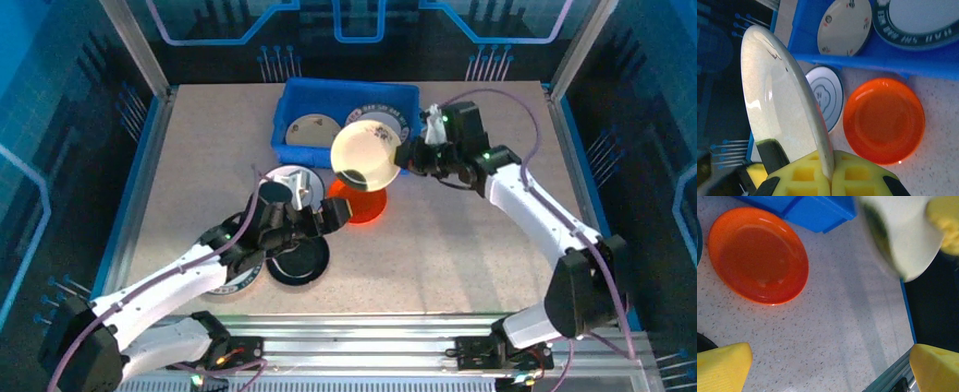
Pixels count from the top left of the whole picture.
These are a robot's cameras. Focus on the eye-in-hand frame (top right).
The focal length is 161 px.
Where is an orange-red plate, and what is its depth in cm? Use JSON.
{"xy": [883, 120], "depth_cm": 28.6}
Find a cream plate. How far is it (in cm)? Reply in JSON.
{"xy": [778, 106], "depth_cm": 15.5}
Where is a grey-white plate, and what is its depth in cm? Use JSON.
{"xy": [826, 98], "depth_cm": 39.5}
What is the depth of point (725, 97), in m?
0.650
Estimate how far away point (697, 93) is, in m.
0.587
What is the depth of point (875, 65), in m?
0.204
